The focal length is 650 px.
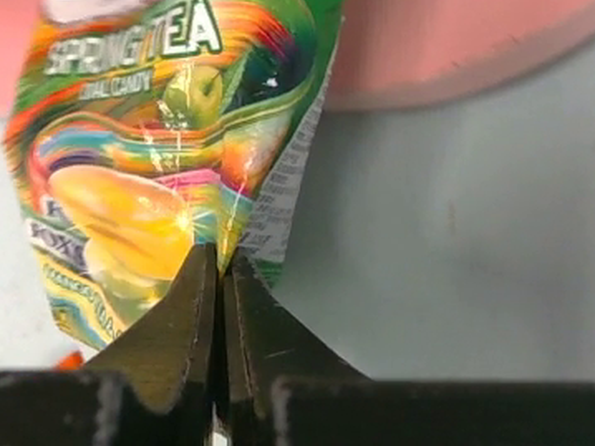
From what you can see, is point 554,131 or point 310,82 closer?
point 310,82

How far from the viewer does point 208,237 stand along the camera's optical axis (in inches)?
5.59

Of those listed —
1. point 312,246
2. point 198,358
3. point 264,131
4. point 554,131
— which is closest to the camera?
point 198,358

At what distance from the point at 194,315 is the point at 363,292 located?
94 millimetres

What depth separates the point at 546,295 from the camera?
0.16 metres

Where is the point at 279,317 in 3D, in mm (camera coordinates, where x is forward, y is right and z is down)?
(101, -3, 14)

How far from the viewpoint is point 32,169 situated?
0.580 ft

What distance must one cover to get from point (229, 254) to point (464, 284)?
0.07m

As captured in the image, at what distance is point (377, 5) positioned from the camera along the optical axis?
0.17 m

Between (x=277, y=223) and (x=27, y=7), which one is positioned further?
(x=27, y=7)

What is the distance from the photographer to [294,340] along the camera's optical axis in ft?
0.30

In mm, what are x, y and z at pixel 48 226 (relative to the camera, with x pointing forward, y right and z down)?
(175, -69, 1)

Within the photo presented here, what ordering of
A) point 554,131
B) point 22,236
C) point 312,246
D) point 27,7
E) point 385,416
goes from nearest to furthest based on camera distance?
point 385,416, point 554,131, point 312,246, point 27,7, point 22,236

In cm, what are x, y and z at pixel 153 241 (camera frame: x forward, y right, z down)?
(15.4, -3.5, 0.4)

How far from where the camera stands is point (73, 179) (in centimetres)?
16.7

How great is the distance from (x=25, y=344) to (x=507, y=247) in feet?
0.66

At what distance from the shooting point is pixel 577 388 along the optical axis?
0.04 metres

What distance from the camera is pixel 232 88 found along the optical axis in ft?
0.47

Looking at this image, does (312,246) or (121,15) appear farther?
(312,246)

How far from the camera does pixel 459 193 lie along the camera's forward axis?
176 millimetres

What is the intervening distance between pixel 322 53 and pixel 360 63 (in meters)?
0.02

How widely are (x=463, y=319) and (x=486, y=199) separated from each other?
3.1 centimetres

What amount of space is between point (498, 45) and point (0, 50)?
20.9 centimetres
